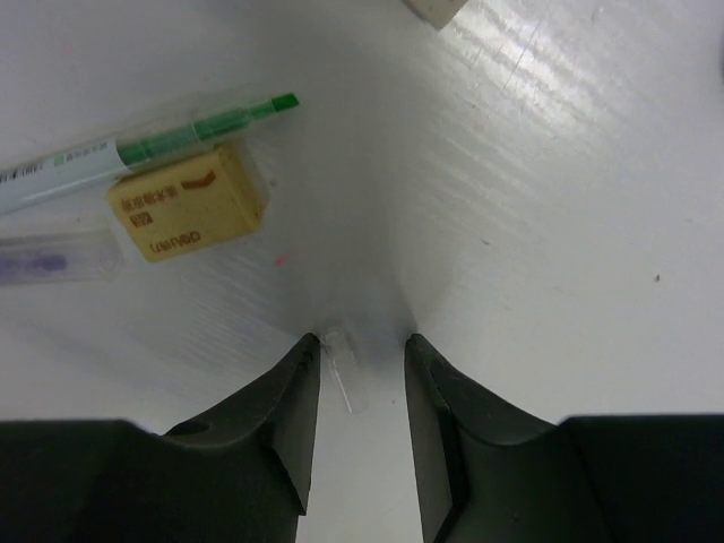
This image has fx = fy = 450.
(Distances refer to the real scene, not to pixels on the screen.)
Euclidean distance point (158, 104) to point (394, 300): 8.3 cm
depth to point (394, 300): 13.8 cm
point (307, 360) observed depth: 12.1 cm
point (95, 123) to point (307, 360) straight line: 8.0 cm
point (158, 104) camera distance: 10.6 cm
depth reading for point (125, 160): 10.8 cm
